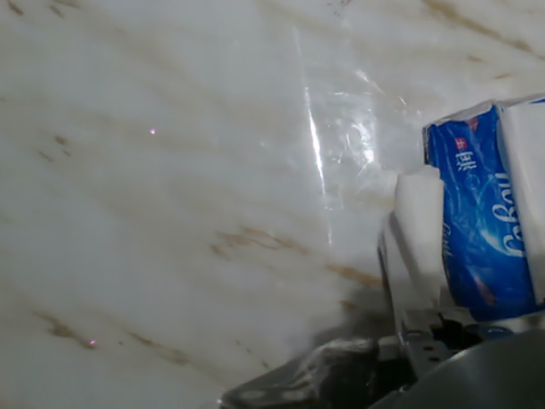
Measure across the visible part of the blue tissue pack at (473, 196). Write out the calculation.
Actual size ≈ 14.4 cm
Edge pixels: (430, 124), (541, 309)
Apparent size = √((541 - 430)² + (309 - 124)²) = 216 px
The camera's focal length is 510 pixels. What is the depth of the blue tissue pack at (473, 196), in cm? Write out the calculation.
Distance from the camera = focal length × actual size / apparent size = 510 × 14.4 / 216 = 34.0 cm
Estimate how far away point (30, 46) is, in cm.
39.0
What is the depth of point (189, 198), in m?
0.390
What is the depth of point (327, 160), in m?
0.389
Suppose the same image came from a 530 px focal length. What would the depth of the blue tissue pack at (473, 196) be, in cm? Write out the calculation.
Distance from the camera = focal length × actual size / apparent size = 530 × 14.4 / 216 = 35.3 cm
